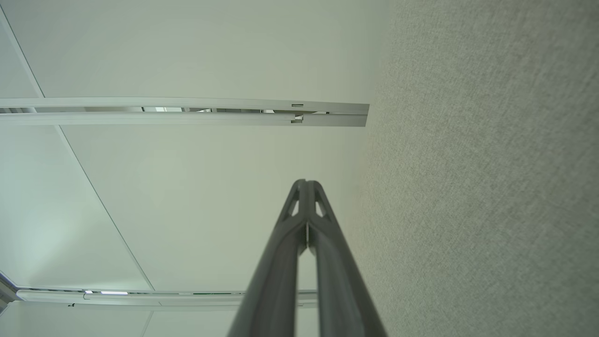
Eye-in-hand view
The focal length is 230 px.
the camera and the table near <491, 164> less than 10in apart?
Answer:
yes
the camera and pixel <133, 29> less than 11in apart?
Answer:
no
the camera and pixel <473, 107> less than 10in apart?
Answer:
yes
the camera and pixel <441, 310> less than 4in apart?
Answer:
no
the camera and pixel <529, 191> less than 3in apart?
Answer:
no
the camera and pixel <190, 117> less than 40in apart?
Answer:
yes
